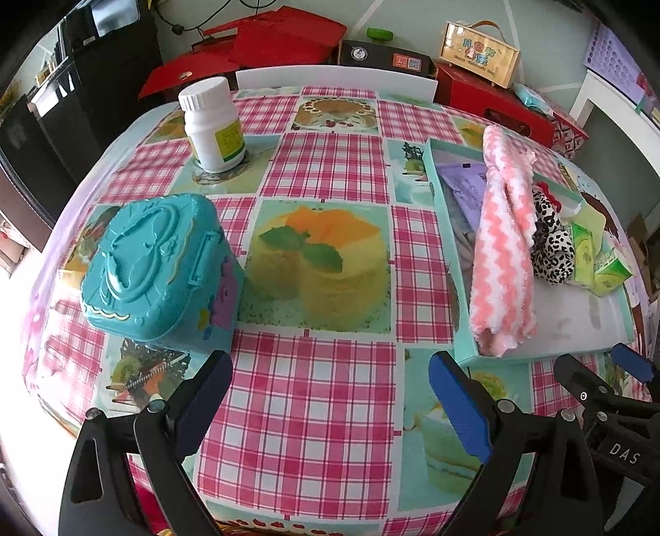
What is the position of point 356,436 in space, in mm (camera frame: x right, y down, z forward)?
(16, 91, 131)

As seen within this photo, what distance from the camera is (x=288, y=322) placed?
0.17 metres

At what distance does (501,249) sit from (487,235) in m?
0.01

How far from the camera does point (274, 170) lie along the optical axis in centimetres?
23.5

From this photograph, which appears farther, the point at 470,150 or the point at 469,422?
the point at 470,150

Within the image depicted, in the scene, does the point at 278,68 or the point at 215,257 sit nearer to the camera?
the point at 215,257

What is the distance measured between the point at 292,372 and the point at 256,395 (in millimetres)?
27

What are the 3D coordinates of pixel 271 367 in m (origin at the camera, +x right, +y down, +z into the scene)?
(-0.036, 0.054, 0.152)

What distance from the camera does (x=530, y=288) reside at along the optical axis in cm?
11.8

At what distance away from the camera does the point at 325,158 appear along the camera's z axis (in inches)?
9.57

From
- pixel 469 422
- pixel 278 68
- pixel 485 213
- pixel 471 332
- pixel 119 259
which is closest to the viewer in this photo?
pixel 469 422

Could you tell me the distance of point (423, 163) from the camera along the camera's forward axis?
0.24m

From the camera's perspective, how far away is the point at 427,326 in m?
0.17

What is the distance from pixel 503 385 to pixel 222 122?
1.059 ft

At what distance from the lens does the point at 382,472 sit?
11.9 cm

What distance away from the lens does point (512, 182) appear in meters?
0.14

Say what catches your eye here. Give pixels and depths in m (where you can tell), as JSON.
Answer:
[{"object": "white pill bottle", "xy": [215, 124], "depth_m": 0.183}, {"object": "pink-and-white towel", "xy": [501, 256], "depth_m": 0.128}, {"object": "shallow teal tray", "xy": [444, 231], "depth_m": 0.185}, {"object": "leopard-print scrunchie", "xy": [551, 243]}, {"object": "teal plastic case", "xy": [161, 268], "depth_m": 0.090}]

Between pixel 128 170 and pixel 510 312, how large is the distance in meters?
0.43
